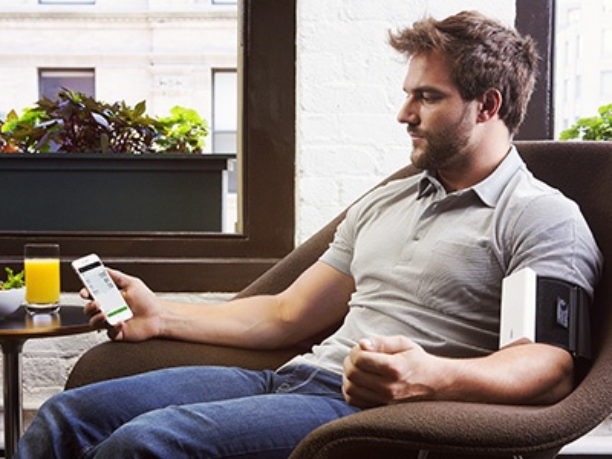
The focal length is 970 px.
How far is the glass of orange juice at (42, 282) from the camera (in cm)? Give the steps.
Edge pixels: (41, 243), (43, 313)
Actual size: about 14.5 cm
Size in the image = sqrt((43 - 41)^2 + (313 - 243)^2) = 70 px
Distance from the camera = focal length * actual size / size in the image = 970 * 14.5 / 70 = 200.9 cm
